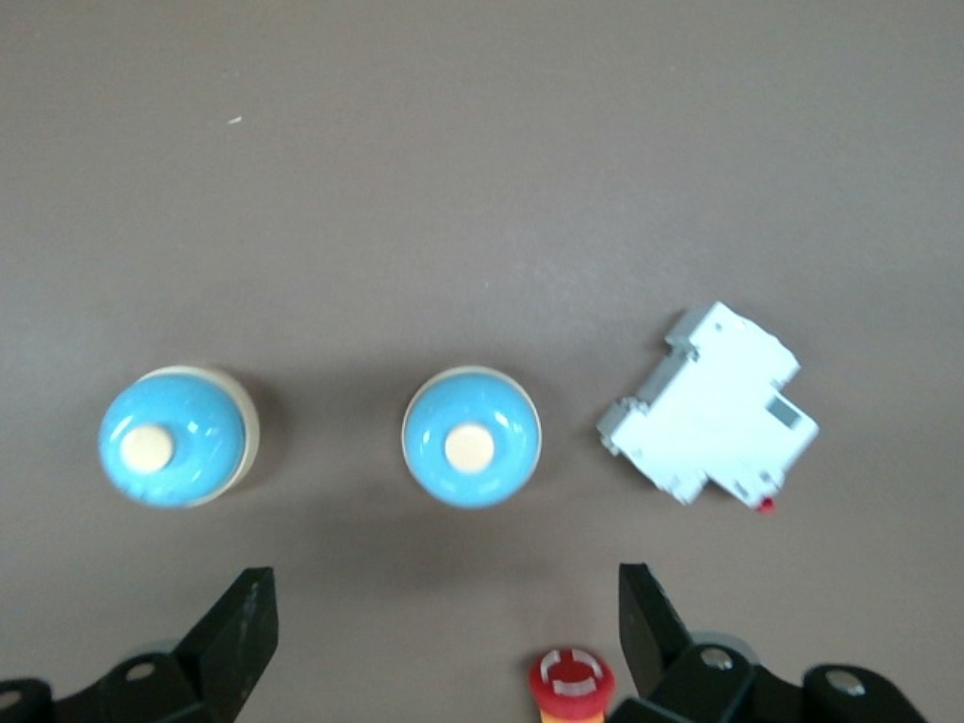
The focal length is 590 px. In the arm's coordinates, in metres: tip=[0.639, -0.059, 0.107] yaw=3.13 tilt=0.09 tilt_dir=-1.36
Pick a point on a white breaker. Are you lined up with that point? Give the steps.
White breaker: pixel (708, 425)
Where the gripper would land: (461, 501)
Gap right in the picture ≈ 0.102 m
Gap up in the picture ≈ 0.030 m
Picture right, in the arm's axes = (cos(yaw), sin(yaw)) = (cos(3.13), sin(3.13)) = (-1.000, 0.012)
Picture up, in the arm's axes = (-sin(yaw), cos(yaw)) = (-0.012, -1.000)
Move = gap right * picture right + gap up * picture up = 0.102 * (-1.000, 0.012) + 0.030 * (-0.012, -1.000) = (-0.102, -0.029) m
Target = tip + move = (0.639, -0.059) + (-0.102, -0.029) = (0.537, -0.088) m
Length of the move = sqrt((-0.102)^2 + (-0.029)^2) = 0.106 m
Lined up (within 0.02 m)? 0.106 >= 0.02, so no
